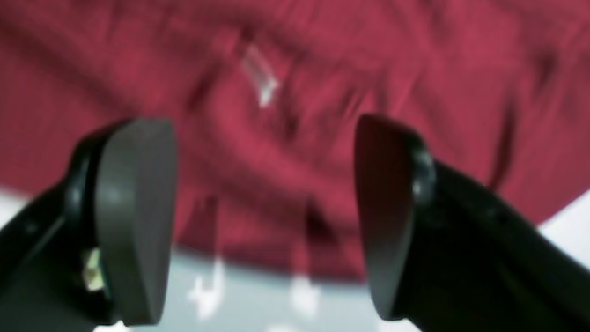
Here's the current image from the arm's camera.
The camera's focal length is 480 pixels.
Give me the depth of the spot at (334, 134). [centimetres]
29.3 centimetres
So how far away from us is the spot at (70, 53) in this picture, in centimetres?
27.1 centimetres
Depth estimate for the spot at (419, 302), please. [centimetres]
8.9 centimetres
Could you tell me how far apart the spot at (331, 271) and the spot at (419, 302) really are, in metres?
0.197 metres
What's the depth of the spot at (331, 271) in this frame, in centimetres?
28.2 centimetres
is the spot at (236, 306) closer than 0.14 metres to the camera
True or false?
false
